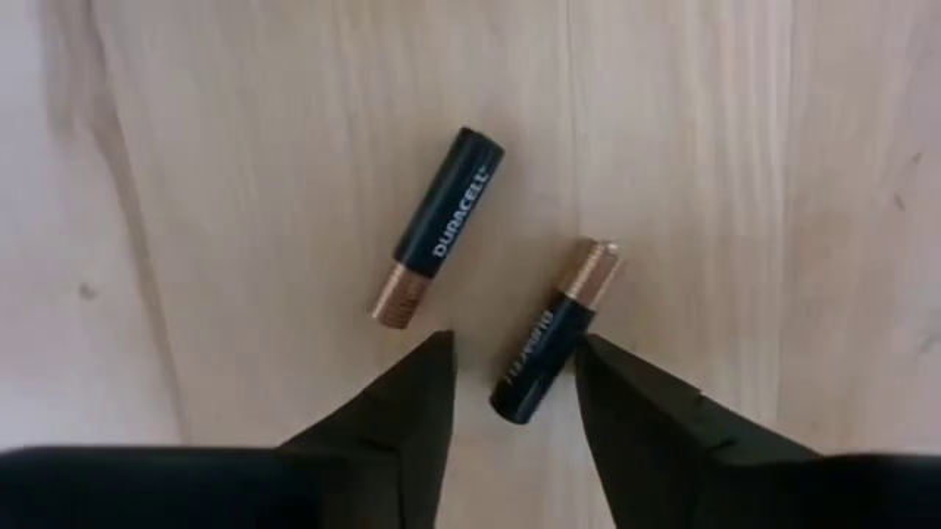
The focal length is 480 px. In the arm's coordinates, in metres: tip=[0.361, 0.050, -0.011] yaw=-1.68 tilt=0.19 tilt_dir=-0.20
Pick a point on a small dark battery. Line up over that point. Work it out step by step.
Small dark battery: at (566, 316)
Spot straight below the gripper: (518, 349)
Offset right in the image ≈ 0.009 m
Offset up in the image ≈ 0.011 m
Image right, in the arm's axes = (cos(yaw), sin(yaw)) = (cos(-1.68), sin(-1.68)) = (-0.109, -0.994)
Image up, in the arm's axes = (-sin(yaw), cos(yaw)) = (0.994, -0.109)
Move = offset right × image right + offset up × image up = 0.009 × (-0.109, -0.994) + 0.011 × (0.994, -0.109) = (0.010, -0.010) m
Target = tip + move = (0.361, 0.050) + (0.010, -0.010) = (0.371, 0.040) m
Length of the move = √(0.010² + (-0.010)²) = 0.014 m
Lined up to begin with (within 0.02 m)? 0.014 < 0.02, so yes
